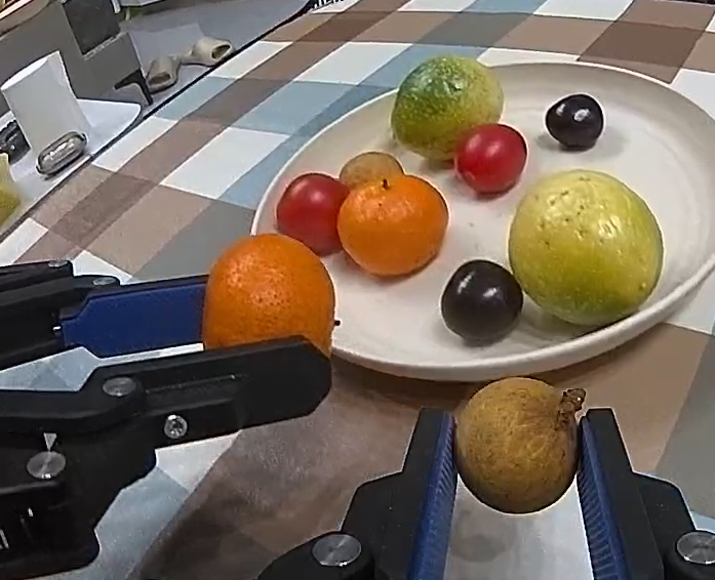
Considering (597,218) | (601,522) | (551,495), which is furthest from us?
(597,218)

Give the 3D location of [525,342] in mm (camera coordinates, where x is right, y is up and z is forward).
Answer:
(59, -19, 217)

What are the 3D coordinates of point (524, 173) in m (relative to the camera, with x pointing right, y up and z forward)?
(0.079, 0.056, 0.289)

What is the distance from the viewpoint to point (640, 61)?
35.0 cm

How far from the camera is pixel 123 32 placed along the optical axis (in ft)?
6.186

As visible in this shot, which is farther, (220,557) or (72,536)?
(220,557)

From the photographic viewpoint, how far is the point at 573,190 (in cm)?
19.4

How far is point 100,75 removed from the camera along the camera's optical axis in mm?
1794

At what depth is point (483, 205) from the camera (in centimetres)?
28.0

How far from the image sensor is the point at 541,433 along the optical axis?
0.382ft

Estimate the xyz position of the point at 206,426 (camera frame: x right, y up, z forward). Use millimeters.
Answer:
(-33, -28, 129)

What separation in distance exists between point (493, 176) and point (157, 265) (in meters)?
0.187

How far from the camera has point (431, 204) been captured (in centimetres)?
25.0

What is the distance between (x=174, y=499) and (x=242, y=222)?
6.46 inches

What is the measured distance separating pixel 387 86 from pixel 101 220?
0.215m

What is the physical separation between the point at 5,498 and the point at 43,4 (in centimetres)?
154.7

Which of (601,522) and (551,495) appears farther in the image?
(551,495)

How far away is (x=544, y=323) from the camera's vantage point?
21.9cm

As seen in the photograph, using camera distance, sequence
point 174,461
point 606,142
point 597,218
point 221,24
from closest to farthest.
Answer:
point 597,218
point 174,461
point 606,142
point 221,24

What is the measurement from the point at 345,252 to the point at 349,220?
33 mm

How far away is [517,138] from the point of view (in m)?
0.273

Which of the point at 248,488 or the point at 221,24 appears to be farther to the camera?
the point at 221,24

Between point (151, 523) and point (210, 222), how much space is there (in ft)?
0.594
